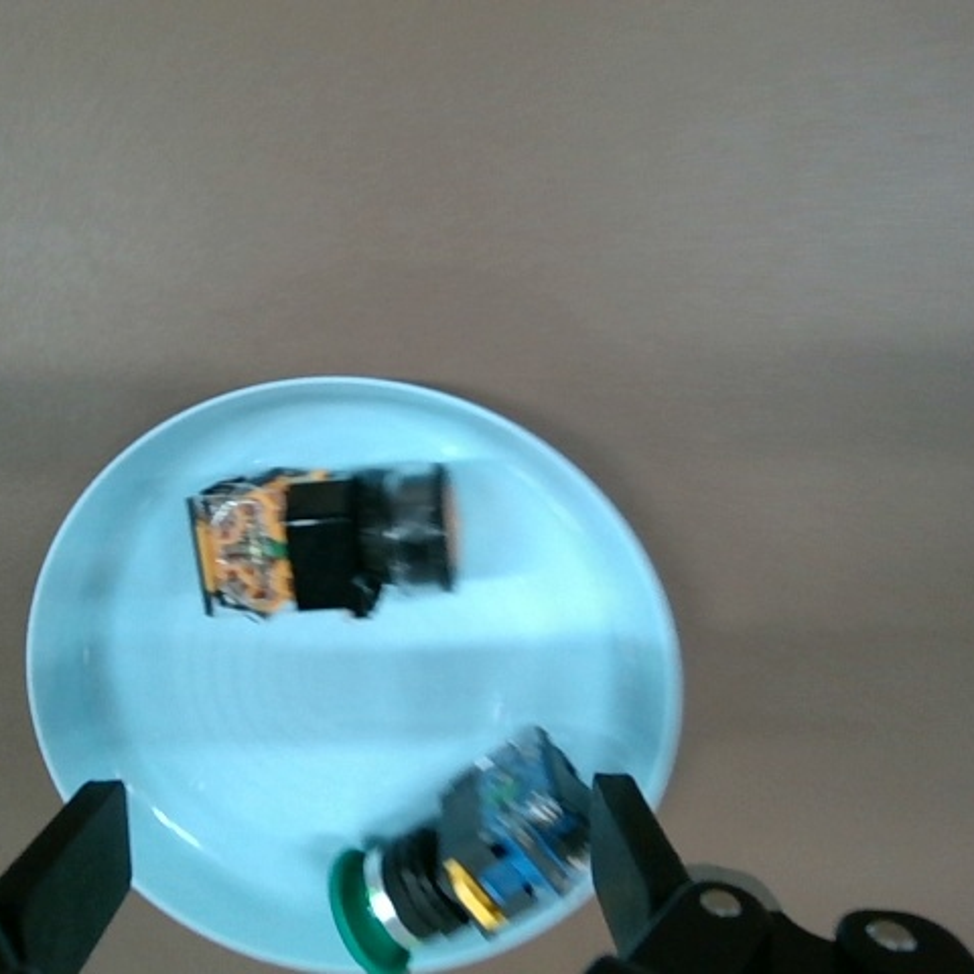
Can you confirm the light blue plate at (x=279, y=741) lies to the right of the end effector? No.
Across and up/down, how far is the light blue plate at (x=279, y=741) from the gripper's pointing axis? 3.2 cm left and 2.1 cm down.
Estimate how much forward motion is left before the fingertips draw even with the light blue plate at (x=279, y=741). 7.8 cm.
